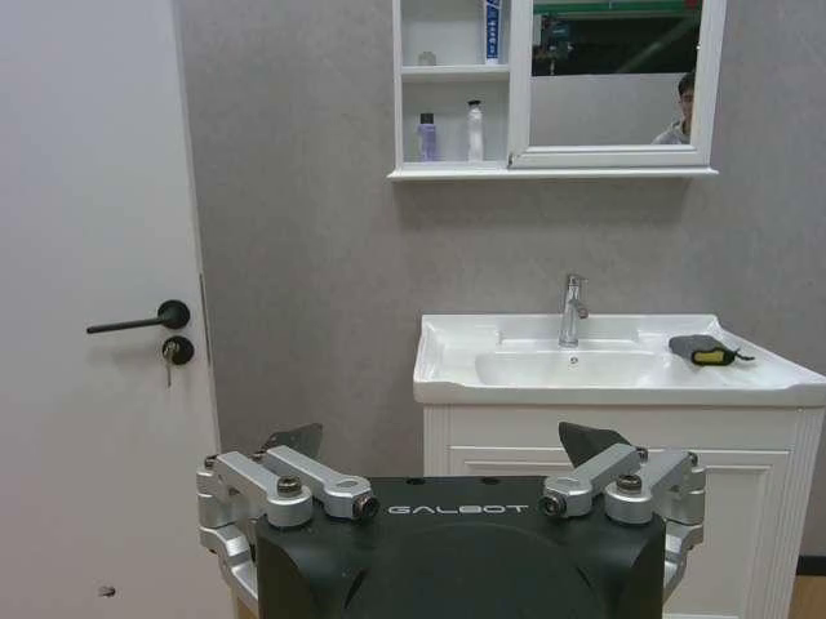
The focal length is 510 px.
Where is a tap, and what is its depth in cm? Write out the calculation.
Pixel: (574, 310)
Endpoints: (571, 347), (578, 275)
Apparent size = √((578 - 571)² + (347 - 275)²) = 72 px
Actual size ≈ 19.5 cm
Distance = focal length · actual size / apparent size = 510 · 19.5 / 72 = 138.1 cm
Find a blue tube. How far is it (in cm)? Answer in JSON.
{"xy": [492, 54], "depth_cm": 124.3}
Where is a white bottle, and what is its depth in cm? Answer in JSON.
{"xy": [474, 115], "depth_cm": 126.1}
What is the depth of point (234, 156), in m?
1.37
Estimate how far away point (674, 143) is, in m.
1.23
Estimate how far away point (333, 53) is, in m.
1.30
